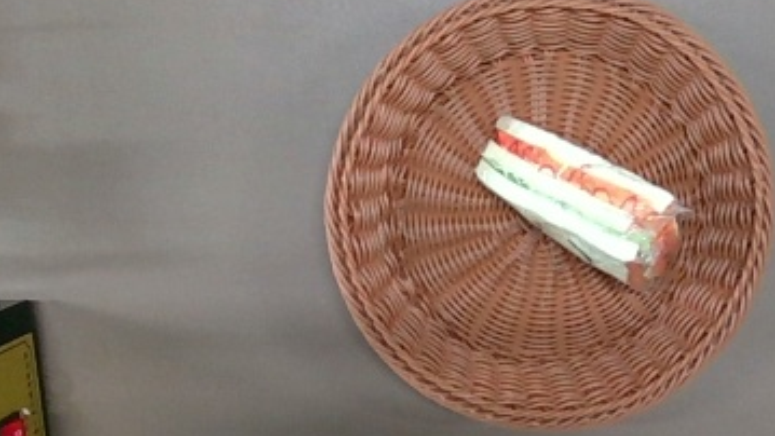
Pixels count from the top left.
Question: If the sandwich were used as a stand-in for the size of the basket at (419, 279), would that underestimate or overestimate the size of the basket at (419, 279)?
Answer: Underestimate.

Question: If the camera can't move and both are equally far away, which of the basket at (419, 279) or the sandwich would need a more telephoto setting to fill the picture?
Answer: The sandwich.

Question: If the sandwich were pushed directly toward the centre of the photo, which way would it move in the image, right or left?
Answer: Left.

